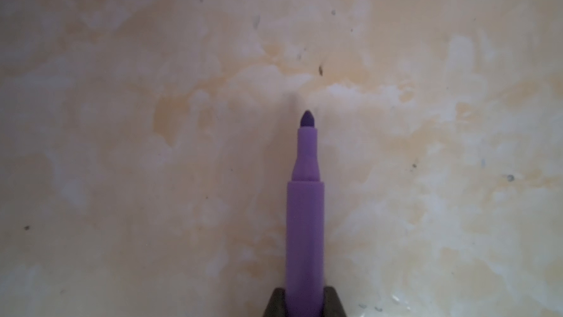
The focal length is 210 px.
(1) Sideways and up-down adjustment to point the claw at the purple pen at (306, 187)?
Solution: It needs 0.2cm right and 4.8cm up.
(2) find the forward offset of the purple pen at (306, 187) from the fingertips along the tool axis
Solution: 1.0cm from the fingertips.
